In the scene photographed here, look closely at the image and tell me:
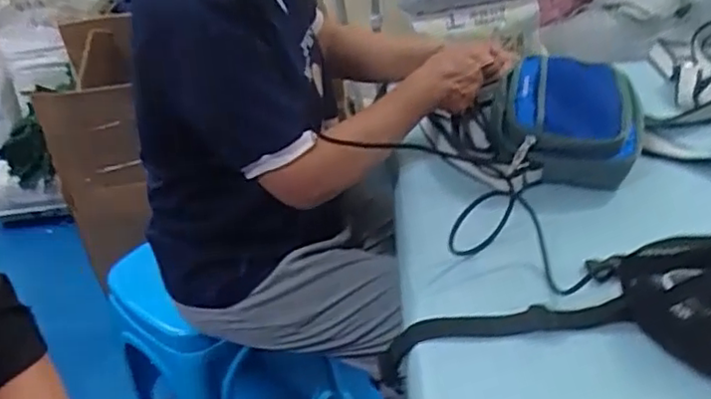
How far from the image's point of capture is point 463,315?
623 millimetres

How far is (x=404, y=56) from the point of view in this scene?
103.4 cm

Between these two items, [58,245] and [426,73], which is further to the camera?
[58,245]

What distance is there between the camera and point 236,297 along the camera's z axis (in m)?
0.89

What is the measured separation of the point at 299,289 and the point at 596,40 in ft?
4.63

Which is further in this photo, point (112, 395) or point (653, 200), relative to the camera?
point (112, 395)

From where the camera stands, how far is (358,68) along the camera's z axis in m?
1.06

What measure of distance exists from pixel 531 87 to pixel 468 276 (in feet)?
0.93

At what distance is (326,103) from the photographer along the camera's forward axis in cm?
92.4

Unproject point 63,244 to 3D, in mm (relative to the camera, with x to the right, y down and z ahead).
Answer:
(-914, 140, 2020)

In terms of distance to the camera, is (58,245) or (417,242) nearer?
(417,242)

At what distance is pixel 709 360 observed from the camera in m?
0.55

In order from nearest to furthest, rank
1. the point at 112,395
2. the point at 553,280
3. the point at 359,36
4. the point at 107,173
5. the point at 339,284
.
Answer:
the point at 553,280 → the point at 339,284 → the point at 359,36 → the point at 107,173 → the point at 112,395

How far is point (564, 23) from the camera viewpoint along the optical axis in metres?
1.92

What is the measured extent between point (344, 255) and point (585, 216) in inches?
14.26

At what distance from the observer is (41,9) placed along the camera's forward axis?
7.038 ft

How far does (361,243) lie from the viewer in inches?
39.94

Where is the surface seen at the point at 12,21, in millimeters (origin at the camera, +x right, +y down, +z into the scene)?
(-1155, -600, 2186)

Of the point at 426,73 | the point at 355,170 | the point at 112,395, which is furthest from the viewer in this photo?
the point at 112,395

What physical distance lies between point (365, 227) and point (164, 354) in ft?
1.40

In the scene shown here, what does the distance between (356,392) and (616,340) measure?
0.87 metres

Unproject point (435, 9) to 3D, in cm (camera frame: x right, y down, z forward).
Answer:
(21.0, -49.8, 169.3)

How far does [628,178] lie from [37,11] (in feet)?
6.71
